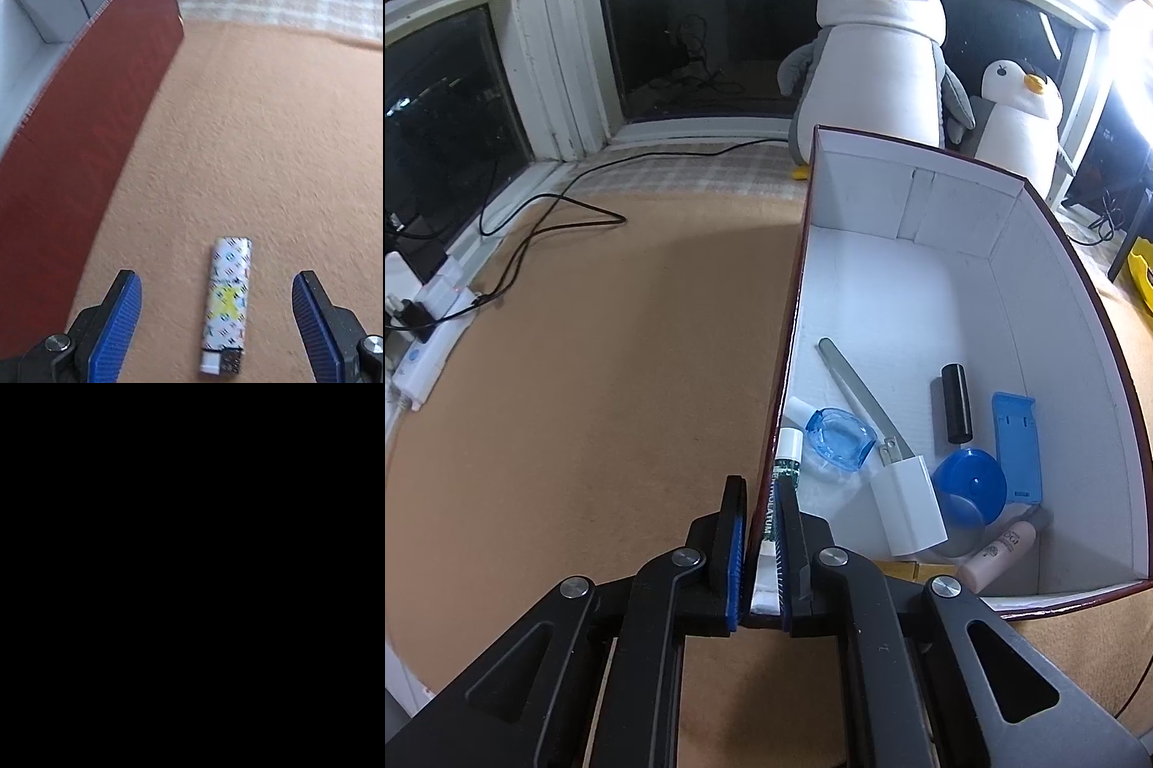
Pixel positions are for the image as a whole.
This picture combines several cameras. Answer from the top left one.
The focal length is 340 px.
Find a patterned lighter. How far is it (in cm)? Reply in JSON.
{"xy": [228, 298], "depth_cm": 18.6}
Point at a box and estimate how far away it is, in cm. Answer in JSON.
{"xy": [83, 139], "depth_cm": 19.2}
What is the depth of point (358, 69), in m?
0.259
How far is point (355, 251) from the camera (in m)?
0.196
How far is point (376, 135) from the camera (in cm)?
22.9
